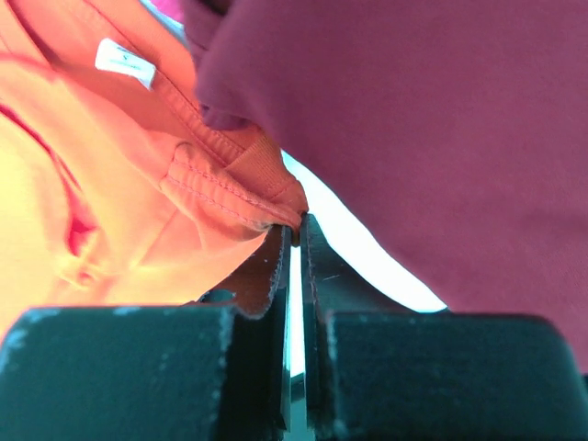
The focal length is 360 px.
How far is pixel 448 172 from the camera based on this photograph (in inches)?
6.05

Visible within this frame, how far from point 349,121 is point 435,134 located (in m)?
0.035

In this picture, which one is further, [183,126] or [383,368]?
[183,126]

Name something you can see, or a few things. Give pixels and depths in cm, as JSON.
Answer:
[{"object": "white neck label", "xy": [125, 62], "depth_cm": 14.0}]

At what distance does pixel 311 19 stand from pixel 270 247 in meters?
0.076

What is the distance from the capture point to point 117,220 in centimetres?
17.8

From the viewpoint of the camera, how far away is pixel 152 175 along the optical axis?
0.499ft

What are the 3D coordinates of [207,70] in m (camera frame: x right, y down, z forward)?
(-0.034, -0.051, 0.129)

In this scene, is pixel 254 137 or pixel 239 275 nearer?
pixel 239 275

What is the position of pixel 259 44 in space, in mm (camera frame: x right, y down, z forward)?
(-15, -57, 123)

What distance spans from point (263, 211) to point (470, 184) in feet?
0.295

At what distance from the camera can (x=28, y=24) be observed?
0.469 feet

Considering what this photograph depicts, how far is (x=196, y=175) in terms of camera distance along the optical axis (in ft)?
0.497

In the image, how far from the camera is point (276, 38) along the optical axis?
0.122m

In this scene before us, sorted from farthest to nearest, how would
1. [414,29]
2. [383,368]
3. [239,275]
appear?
[414,29], [239,275], [383,368]

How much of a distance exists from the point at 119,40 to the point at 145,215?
0.257 feet

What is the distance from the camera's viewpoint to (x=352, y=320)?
0.034m

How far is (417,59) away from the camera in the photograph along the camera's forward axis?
5.10 inches
